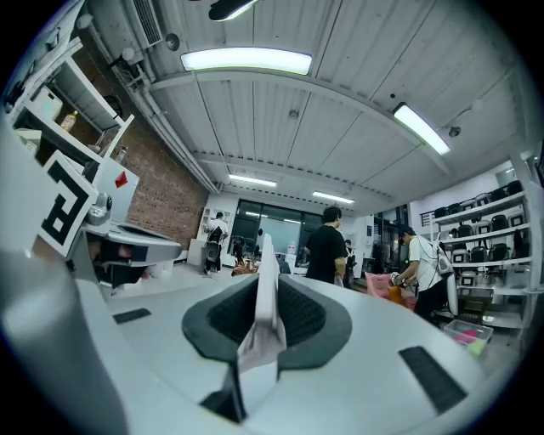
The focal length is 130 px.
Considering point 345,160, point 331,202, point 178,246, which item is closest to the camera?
point 178,246

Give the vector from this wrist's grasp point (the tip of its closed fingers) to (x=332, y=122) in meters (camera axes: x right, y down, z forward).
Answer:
(0.897, -1.334, 1.412)

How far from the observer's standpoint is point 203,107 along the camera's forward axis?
155.3 cm

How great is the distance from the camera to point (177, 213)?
280.0 centimetres

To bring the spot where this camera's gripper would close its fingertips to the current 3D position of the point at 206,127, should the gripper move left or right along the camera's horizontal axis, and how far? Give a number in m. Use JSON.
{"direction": "left", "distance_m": 1.216}

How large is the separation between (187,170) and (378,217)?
7.330 metres

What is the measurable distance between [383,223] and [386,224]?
0.582ft

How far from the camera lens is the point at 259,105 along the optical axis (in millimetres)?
1500

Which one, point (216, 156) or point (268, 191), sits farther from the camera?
point (268, 191)

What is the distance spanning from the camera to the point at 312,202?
463.8 centimetres

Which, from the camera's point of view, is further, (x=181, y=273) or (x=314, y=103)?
(x=181, y=273)

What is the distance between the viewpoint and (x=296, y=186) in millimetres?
3705

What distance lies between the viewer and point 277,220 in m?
4.738

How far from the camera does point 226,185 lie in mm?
4474

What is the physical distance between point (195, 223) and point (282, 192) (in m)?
3.080

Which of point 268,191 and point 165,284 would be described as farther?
point 268,191

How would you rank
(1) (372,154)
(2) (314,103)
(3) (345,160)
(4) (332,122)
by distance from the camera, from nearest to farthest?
(2) (314,103) < (4) (332,122) < (1) (372,154) < (3) (345,160)

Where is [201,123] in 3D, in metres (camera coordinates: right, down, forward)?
(-1.269, -1.609, 1.892)

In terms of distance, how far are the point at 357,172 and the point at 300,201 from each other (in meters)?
2.435

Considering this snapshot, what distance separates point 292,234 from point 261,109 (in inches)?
157.59

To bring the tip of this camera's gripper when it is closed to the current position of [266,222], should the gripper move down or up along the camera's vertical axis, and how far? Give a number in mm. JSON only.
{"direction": "down", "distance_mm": 350}

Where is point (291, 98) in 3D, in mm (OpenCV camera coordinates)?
(259, -1462, 1328)

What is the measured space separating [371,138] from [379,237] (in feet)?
15.676

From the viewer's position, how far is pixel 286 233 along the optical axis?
4655mm

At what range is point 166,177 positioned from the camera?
220.4cm

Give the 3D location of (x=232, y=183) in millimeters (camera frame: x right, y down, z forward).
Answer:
(-1334, -973, 4231)

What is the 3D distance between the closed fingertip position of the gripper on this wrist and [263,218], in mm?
4616
